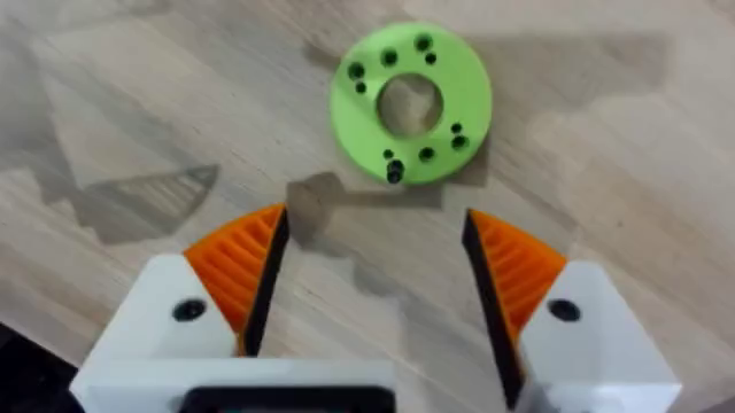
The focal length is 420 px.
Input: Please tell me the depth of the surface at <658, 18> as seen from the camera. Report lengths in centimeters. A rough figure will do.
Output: About 22 centimeters
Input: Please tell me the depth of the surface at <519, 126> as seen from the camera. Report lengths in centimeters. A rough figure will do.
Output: About 24 centimeters
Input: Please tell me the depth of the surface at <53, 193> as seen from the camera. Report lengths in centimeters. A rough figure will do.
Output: About 28 centimeters
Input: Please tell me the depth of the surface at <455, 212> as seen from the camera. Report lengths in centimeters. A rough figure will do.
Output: About 26 centimeters
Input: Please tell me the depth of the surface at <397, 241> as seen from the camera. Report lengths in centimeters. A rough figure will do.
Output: About 27 centimeters
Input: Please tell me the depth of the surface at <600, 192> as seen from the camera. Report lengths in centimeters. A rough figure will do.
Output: About 25 centimeters
